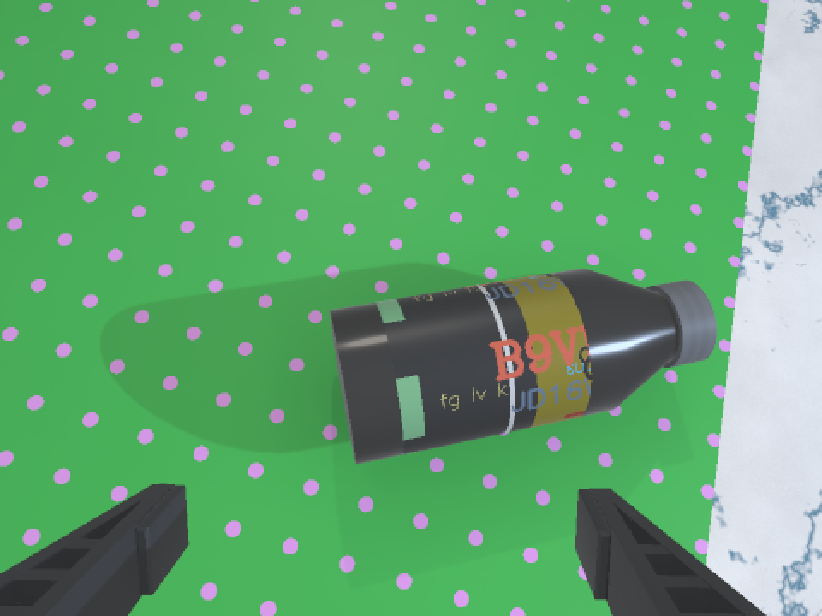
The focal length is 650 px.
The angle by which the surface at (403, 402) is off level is 33 deg.
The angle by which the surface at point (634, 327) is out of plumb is 62 deg.
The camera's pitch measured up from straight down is 22 deg.
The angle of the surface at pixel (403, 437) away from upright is 28 deg.
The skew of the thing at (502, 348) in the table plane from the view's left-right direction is 12 deg.
